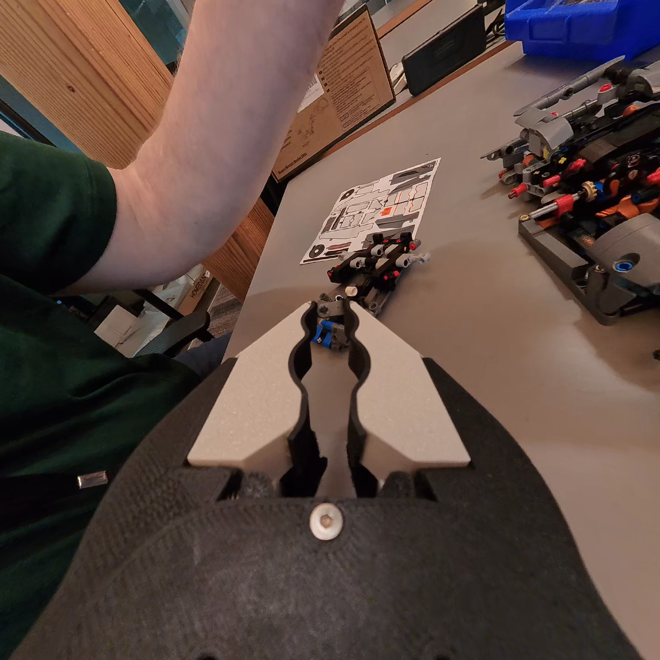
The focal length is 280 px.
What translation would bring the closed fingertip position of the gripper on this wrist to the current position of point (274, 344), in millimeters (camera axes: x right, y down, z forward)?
(-21, 20, -53)

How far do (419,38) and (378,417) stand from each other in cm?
121.1

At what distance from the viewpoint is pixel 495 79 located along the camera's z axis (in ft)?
1.305

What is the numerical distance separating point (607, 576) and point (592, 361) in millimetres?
91

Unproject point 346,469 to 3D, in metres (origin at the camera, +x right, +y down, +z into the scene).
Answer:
(0.010, 0.087, 0.173)

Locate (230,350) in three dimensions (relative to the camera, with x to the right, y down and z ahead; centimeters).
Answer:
(-11.6, 2.4, 32.3)

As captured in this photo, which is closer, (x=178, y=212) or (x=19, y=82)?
(x=178, y=212)

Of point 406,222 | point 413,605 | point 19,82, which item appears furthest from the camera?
point 19,82

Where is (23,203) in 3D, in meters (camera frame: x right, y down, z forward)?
(-0.231, -0.095, 0.209)

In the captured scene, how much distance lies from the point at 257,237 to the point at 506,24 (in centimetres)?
55.0

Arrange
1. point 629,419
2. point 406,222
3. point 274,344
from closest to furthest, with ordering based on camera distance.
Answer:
point 274,344, point 629,419, point 406,222

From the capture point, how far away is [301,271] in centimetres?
35.2

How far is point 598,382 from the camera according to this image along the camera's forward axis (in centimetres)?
13.6

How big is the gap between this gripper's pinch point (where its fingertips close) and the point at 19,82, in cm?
71.2

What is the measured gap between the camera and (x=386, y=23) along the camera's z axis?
1257 mm

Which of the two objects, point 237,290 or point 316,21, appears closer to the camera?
point 316,21

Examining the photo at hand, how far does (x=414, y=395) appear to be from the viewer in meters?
0.080

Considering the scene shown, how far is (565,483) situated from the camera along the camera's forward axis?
121 mm

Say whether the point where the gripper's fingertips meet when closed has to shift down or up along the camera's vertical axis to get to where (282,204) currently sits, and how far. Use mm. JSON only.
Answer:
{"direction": "up", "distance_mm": 234}

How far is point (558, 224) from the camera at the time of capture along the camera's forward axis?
197 millimetres

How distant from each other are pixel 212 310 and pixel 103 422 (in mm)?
2048

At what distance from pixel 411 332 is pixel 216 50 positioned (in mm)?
231

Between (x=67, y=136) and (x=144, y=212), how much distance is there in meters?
0.486

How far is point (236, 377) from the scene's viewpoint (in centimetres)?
8.6

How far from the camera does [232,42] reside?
176 mm

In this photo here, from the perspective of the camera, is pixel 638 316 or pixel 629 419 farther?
pixel 638 316

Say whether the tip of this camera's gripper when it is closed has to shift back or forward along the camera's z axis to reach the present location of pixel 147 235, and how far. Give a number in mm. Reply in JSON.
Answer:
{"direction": "forward", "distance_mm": 102}
